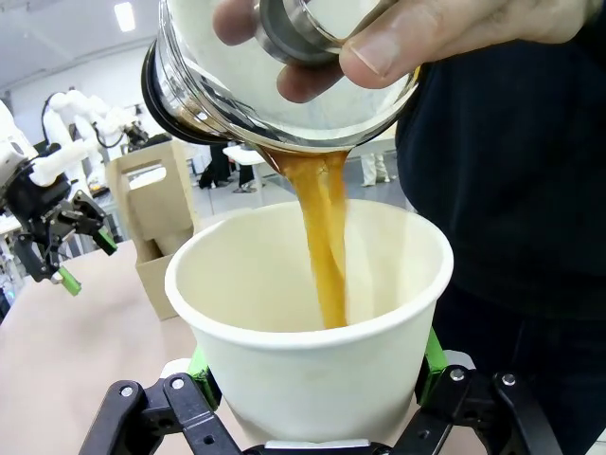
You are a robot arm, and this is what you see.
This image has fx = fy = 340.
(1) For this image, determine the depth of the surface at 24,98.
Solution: approximately 4.330 metres
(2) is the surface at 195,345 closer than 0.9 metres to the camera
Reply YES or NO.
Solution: YES
